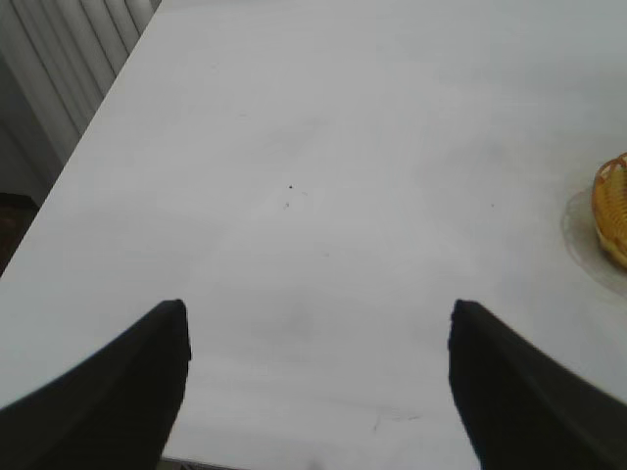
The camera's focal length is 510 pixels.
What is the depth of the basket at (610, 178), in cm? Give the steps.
Actual size ≈ 7.0 cm
Edges: (609, 161), (609, 255)
Size in the image = 255 − 161 = 94 px
Depth = focal length × actual size ÷ size in the image = 510 × 7.0 ÷ 94 = 38.0 cm
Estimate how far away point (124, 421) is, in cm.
8.2
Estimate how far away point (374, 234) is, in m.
0.40
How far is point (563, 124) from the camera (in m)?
0.47
